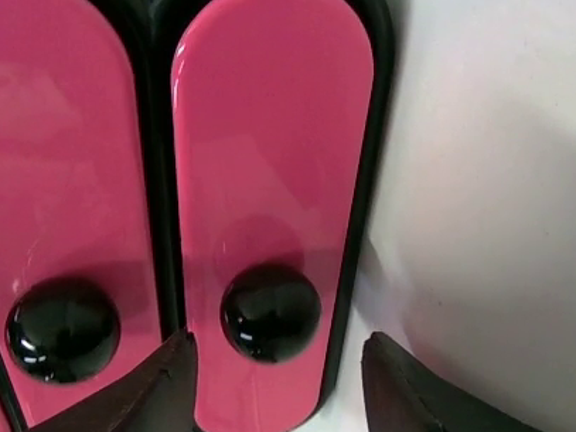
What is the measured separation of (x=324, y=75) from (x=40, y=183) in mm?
77

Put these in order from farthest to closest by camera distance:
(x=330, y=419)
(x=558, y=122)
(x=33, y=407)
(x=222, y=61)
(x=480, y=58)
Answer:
(x=330, y=419), (x=33, y=407), (x=222, y=61), (x=480, y=58), (x=558, y=122)

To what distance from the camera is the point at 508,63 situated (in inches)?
3.93

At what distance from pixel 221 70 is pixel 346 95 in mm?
33

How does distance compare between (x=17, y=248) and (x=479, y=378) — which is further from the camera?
(x=17, y=248)

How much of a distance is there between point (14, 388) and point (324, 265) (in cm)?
11.3

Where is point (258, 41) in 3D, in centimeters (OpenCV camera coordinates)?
(-0.7, -4.1, 13.4)

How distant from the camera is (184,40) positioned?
130 millimetres

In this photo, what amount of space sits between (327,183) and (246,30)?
0.049 metres

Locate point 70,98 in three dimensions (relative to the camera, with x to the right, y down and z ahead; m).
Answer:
(-0.052, -0.028, 0.134)

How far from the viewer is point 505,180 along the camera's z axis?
0.102 meters

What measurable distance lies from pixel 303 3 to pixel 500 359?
88mm

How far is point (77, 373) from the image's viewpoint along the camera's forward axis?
0.497ft

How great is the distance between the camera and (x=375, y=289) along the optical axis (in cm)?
17.1

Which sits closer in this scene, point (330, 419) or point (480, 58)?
point (480, 58)

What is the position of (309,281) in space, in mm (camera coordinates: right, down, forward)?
(7, 20, 173)

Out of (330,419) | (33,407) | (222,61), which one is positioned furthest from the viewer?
(330,419)

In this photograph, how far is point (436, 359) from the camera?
13.2cm

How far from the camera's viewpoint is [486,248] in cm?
10.9

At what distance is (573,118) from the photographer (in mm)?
84

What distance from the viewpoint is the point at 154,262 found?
16.5 centimetres

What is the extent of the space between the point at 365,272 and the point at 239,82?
0.075m

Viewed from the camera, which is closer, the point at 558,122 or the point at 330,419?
the point at 558,122
